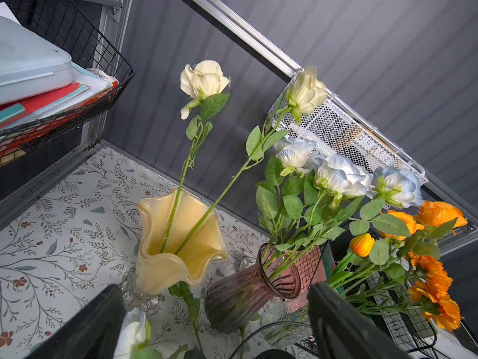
Measured against the claw, the orange tulip at (362, 242) lies right.
Along the gripper's pointing direction, the yellow vase at (165, 268) lies ahead of the fingertips by 13.5 cm.
The orange tulip at (362, 242) lies at roughly 39.7 cm from the camera.
